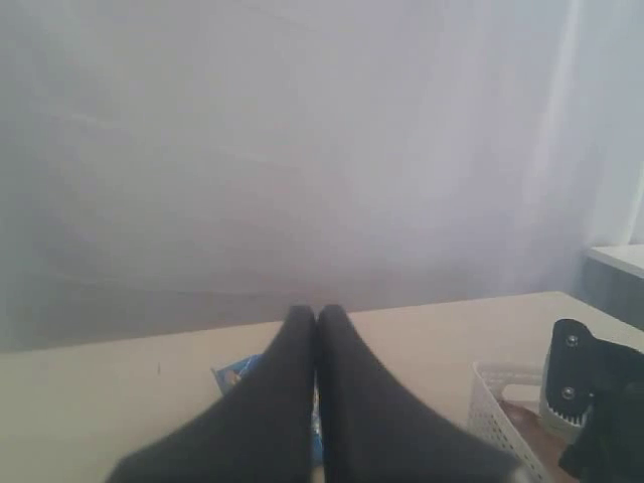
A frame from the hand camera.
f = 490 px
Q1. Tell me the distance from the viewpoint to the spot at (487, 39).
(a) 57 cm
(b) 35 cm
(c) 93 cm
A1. (c)

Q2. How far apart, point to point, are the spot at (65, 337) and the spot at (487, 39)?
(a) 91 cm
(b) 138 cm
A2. (a)

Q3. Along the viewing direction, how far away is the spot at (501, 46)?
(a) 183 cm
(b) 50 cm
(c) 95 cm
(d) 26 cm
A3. (c)

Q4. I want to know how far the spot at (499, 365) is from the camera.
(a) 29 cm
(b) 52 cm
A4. (b)

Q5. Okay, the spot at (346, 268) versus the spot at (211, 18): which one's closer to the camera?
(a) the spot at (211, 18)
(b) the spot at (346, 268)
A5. (a)

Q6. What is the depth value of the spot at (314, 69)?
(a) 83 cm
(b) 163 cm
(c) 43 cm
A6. (a)

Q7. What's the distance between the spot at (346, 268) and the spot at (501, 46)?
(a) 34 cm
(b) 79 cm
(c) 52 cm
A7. (c)

